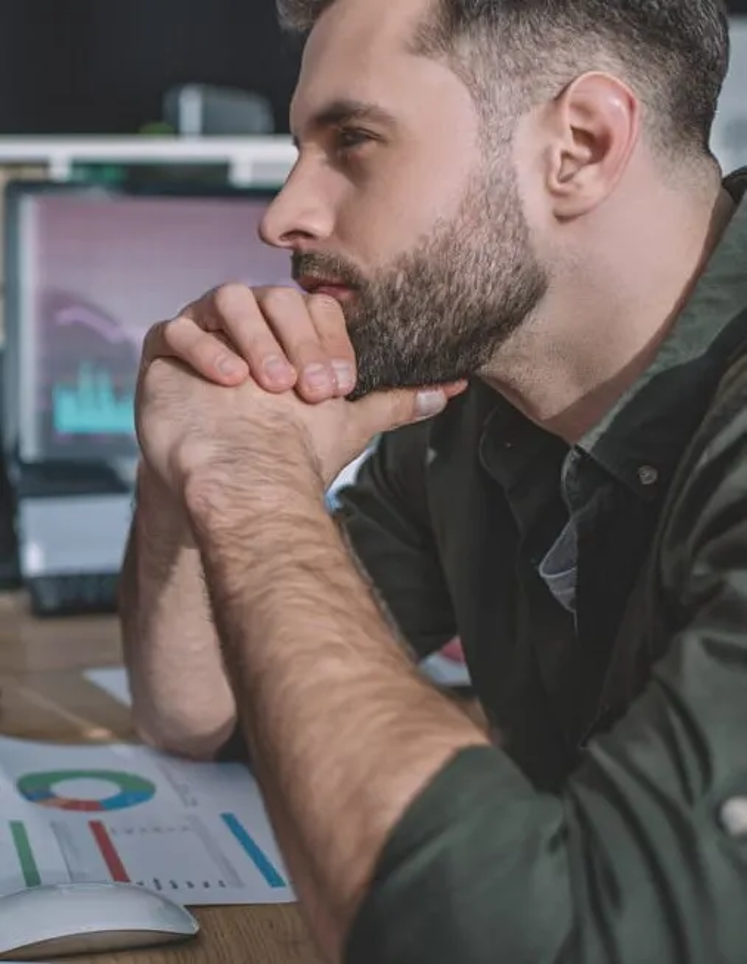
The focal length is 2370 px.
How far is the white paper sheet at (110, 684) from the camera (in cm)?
133.8
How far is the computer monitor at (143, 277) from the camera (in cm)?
159.6
